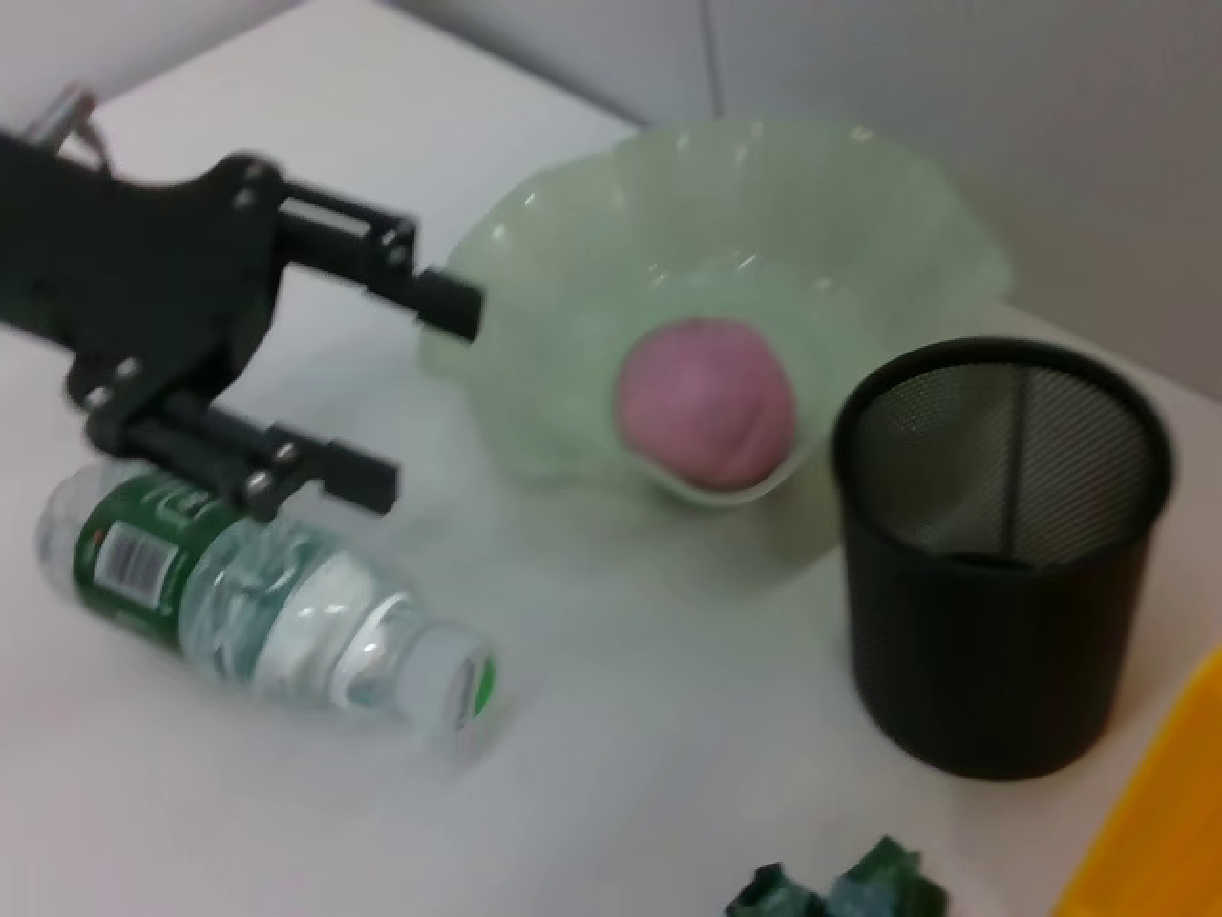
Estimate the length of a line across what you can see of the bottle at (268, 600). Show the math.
Physical size ~ 5.5 cm
Opposite edges: (232, 683), (302, 523)
Size in pixels = sqrt((302 - 232)**2 + (683 - 523)**2) = 175 px
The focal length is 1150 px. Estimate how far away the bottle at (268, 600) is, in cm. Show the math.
Distance from the camera = focal length * physical size / size in pixels = 1150 * 5.5 / 175 = 36.1 cm
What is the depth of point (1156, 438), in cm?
28.7
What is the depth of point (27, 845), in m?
0.382
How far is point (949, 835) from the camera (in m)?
0.330
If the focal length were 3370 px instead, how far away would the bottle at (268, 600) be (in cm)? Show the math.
Distance from the camera = focal length * physical size / size in pixels = 3370 * 5.5 / 175 = 105.9 cm
